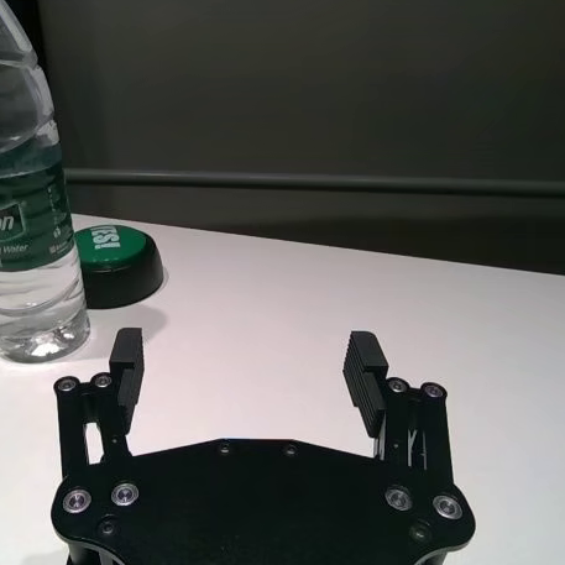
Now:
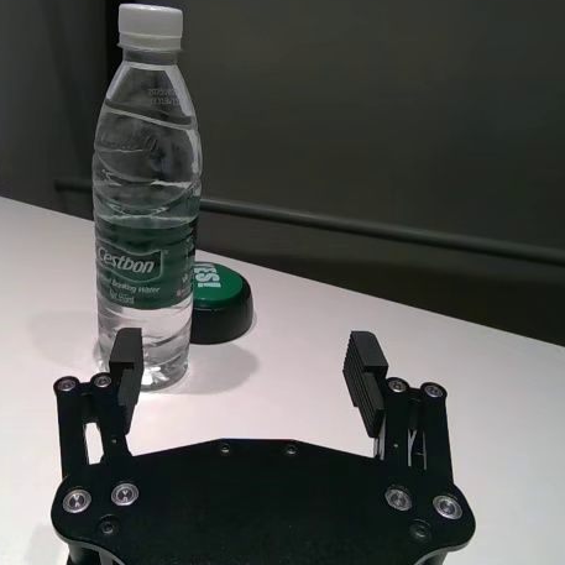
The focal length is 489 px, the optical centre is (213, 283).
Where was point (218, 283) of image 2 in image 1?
[117, 243]
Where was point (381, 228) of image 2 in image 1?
[310, 182]
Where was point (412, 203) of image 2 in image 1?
[343, 157]
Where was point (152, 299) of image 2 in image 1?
[22, 259]
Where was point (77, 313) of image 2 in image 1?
out of view
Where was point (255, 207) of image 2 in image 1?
[181, 177]
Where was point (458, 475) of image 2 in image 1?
hidden
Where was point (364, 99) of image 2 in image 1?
[280, 57]
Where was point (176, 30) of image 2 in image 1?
out of view
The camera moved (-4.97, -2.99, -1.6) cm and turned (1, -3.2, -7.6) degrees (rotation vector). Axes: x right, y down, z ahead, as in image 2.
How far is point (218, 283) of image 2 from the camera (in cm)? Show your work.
Match in image 1: (117, 243)
Lens distortion: small
Corrected for the turn = (117, 243) rotated by (-1, 3.2, 7.6) degrees = (151, 241)
Parallax in x = 151 - 218 = -67 px
Pixels from centre = 151 - 213 = -62 px
Depth = (focal length × move right - pixels from centre × move ahead) / parallax = (489 × (-4.97) - (-62) × (-1.6)) / (-67) = (-2430.33 - 99.2) / (-67) = -2529.53 / (-67) = 37.8 cm
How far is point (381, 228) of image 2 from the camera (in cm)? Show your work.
Match in image 1: (310, 182)
Lens distortion: small
Corrected for the turn = (310, 182) rotated by (-1, 3.2, 7.6) degrees = (350, 205)
Parallax in x = 350 - 381 = -31 px
Pixels from centre = 350 - 213 = 137 px
Depth = (focal length × move right - pixels from centre × move ahead) / parallax = (489 × (-4.97) - 137 × (-1.6)) / (-31) = (-2430.33 - (-219.2)) / (-31) = -2211.13 / (-31) = 71.3 cm
